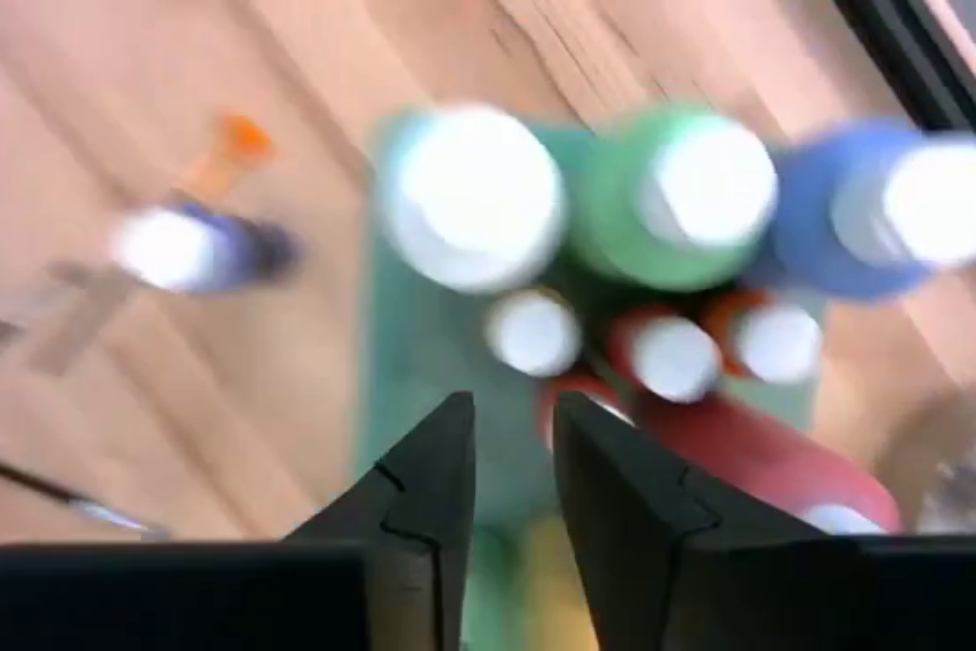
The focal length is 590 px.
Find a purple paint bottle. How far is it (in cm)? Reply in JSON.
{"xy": [897, 199], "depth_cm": 13.0}
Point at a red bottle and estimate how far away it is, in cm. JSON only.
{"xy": [723, 436], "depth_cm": 20.4}
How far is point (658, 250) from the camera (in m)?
0.157
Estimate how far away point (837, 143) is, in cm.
15.4
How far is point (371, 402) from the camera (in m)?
0.309
